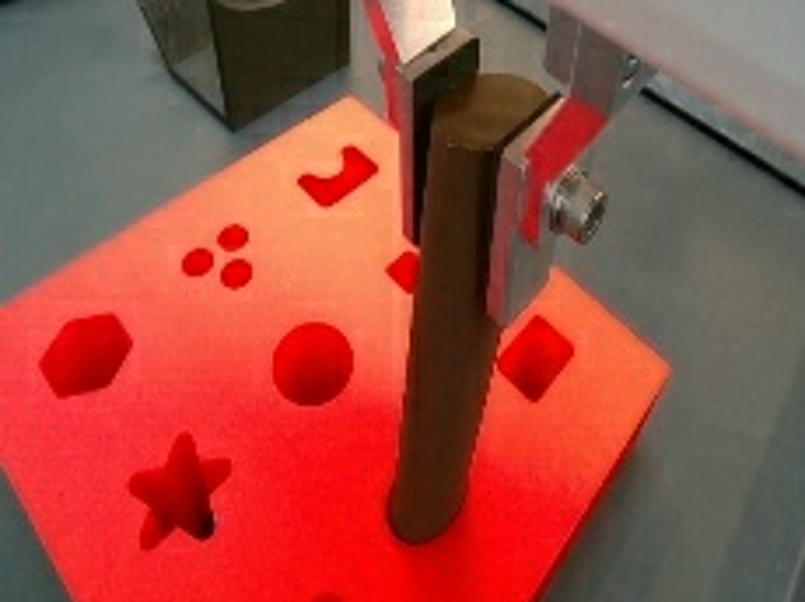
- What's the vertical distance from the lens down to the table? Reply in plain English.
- The camera is at 24.2cm.
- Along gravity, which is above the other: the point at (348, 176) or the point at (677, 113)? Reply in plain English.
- It's the point at (348, 176).
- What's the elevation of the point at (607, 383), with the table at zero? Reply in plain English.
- Its height is 4.9cm.
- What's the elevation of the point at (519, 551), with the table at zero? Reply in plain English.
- Its height is 4.8cm.
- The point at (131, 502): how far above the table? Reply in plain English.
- It's 4.9cm up.
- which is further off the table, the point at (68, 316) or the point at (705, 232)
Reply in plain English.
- It's the point at (68, 316).
